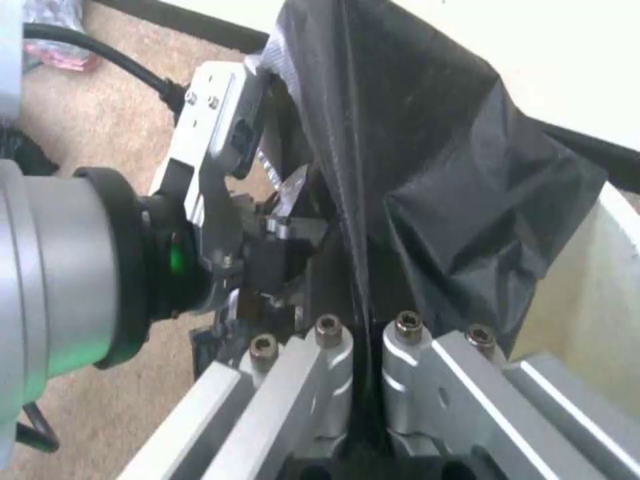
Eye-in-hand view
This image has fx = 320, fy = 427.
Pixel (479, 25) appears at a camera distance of 0.447 metres.
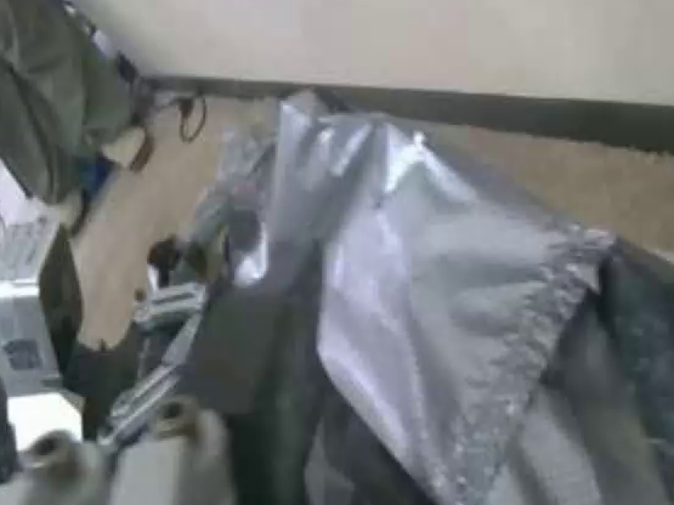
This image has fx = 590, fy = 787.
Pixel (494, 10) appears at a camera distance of 0.672 metres.
